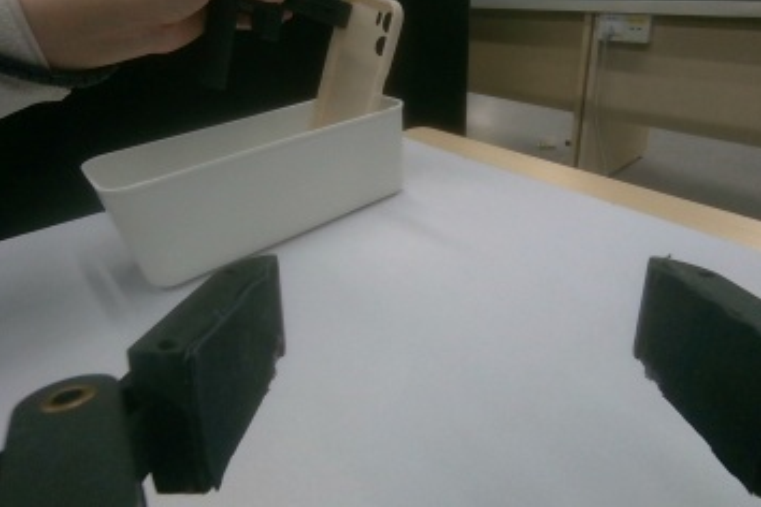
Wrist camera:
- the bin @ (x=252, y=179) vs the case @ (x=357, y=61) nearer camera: the bin
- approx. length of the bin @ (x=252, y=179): 253 millimetres
